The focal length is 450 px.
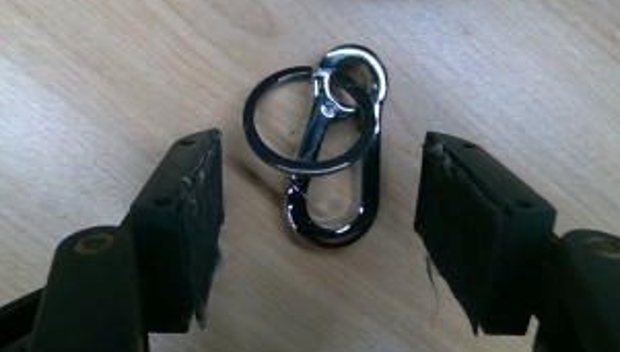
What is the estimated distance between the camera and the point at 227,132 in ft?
0.35

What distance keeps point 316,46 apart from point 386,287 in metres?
0.06

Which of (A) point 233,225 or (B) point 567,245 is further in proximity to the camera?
(A) point 233,225

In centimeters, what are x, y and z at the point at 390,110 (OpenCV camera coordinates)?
(2.0, -1.7, 11.3)

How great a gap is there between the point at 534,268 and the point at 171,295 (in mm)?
57

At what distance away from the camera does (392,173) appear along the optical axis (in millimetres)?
115

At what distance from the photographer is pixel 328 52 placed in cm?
10.9

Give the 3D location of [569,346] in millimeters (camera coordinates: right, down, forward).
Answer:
(35, 23, 64)

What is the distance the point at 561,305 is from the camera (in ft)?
0.22

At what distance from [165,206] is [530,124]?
0.318ft

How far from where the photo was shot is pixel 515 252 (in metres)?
0.07

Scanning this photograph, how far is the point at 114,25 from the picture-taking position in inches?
4.00

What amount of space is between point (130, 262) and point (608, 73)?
0.13 meters

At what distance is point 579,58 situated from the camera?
119 mm

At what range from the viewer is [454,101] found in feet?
0.38

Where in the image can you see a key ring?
(324, 145)

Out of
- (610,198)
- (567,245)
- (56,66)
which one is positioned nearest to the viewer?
(567,245)

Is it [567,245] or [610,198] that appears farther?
[610,198]
